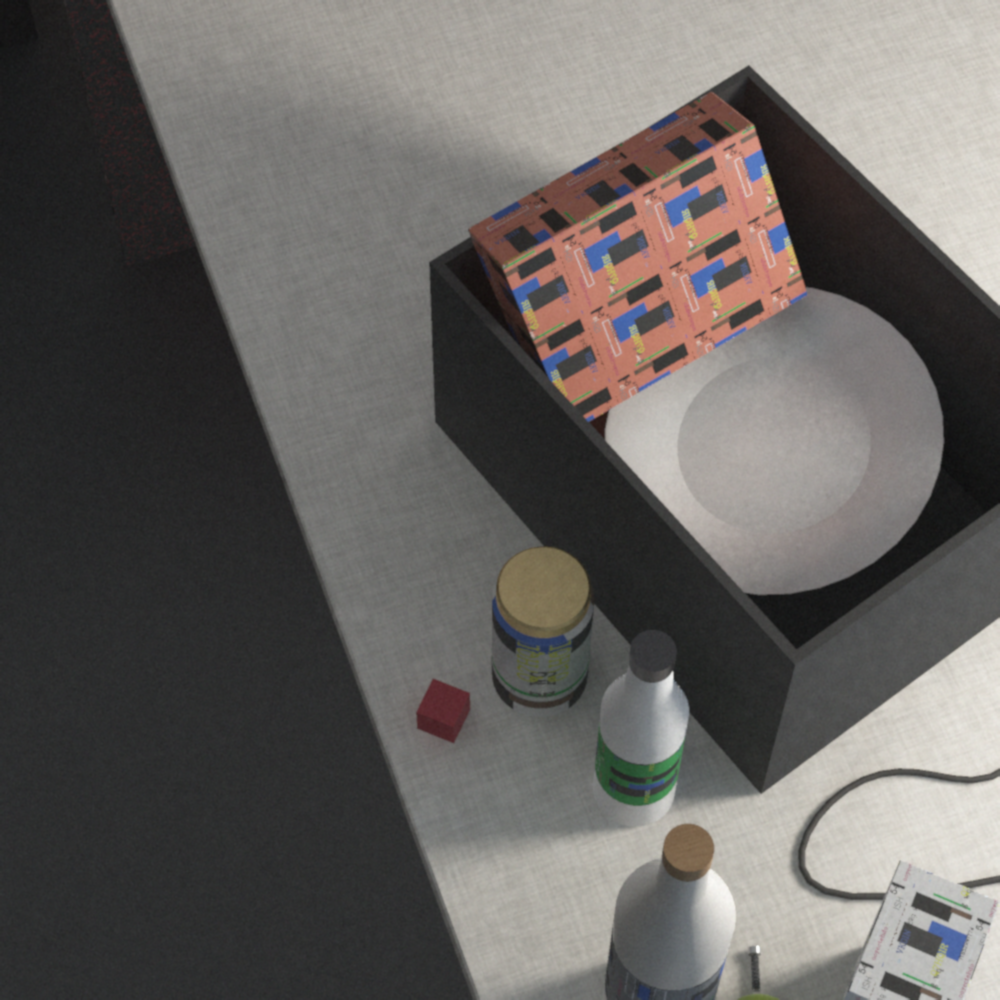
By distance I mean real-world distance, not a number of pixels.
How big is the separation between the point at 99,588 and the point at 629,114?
1013mm

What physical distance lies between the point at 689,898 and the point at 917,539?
1.655 feet

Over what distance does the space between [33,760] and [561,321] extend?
47.20 inches

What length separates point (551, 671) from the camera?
1.674m

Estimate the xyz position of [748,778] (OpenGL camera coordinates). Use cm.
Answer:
(18.2, -20.4, -172.2)

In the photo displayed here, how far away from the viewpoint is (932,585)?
159.9 centimetres

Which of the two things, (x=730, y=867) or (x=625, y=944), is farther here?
(x=730, y=867)

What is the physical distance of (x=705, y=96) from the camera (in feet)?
5.524

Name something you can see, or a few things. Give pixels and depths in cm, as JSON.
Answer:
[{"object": "cube", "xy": [443, 710], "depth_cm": 171.8}]

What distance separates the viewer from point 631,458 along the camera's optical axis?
68.52 inches

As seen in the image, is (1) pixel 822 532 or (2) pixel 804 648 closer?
(2) pixel 804 648

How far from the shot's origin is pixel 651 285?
1.674 metres

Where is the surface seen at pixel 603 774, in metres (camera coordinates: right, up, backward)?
(0.073, -0.193, -1.657)

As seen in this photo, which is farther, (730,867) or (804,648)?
(730,867)

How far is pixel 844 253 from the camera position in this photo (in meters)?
1.794

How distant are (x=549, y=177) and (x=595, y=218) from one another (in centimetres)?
37.8

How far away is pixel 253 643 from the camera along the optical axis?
8.867 ft

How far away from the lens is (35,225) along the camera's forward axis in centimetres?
299.1
